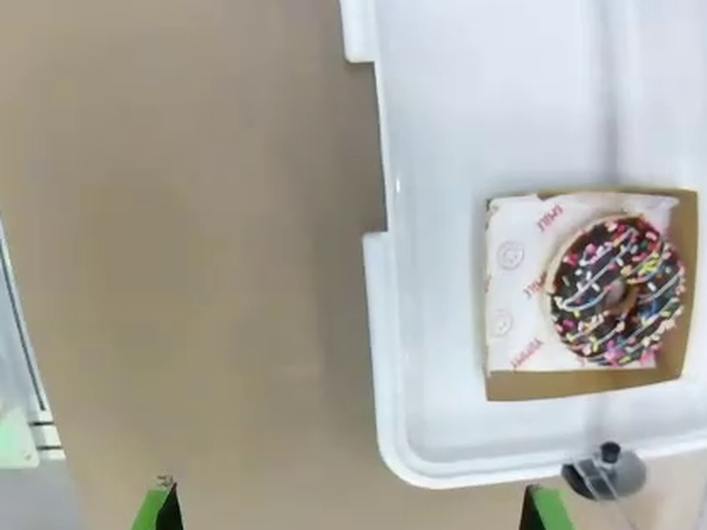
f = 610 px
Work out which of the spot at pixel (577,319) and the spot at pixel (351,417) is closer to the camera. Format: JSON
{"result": "spot at pixel (577,319)"}
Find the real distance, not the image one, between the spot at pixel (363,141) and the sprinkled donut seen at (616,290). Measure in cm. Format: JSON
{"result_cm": 17.6}
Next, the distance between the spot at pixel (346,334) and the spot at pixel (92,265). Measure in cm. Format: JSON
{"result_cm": 17.4}
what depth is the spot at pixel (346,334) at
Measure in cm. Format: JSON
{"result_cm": 39.8}
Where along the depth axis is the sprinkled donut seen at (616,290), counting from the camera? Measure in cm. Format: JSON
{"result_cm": 34.9}
